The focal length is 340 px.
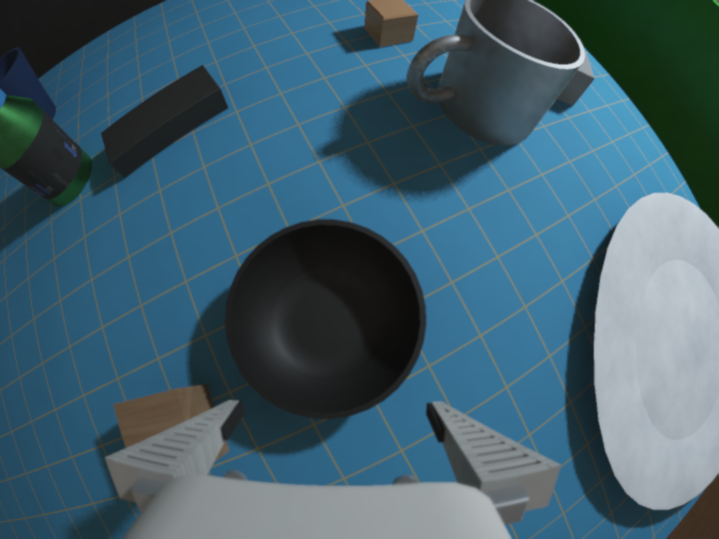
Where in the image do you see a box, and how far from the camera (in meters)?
(162,120), 0.193 meters

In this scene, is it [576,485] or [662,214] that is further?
[662,214]

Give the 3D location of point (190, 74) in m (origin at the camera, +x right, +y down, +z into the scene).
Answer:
(-0.126, -0.145, 0.205)

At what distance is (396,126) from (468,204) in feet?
0.241

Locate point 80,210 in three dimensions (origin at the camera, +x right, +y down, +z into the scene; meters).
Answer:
(-0.213, -0.045, 0.199)

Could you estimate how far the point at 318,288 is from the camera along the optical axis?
0.187 m

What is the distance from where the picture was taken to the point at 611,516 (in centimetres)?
15.5

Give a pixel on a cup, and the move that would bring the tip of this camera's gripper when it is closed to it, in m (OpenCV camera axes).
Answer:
(24,82), offset (-0.288, -0.217, 0.048)

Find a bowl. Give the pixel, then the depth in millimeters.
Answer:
[326, 318], 183 millimeters

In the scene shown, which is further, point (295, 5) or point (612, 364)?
point (295, 5)

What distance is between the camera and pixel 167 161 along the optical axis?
0.210 meters

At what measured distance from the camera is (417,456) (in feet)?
0.555

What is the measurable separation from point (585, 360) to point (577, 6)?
509 millimetres

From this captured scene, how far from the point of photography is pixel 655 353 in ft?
0.602

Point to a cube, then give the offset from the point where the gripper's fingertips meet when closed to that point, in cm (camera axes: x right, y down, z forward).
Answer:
(162, 413), offset (-8.3, 1.6, 1.4)

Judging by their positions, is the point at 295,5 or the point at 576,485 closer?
the point at 576,485

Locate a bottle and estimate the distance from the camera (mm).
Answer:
(40, 152), 149 mm

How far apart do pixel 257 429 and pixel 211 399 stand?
31 millimetres

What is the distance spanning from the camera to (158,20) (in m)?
0.258

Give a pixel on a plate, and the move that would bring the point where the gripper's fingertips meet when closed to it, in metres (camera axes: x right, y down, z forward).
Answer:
(660, 351), offset (0.237, 0.011, 0.066)

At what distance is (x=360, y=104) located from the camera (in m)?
0.227

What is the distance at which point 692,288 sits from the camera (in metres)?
0.198

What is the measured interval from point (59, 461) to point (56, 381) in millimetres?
60
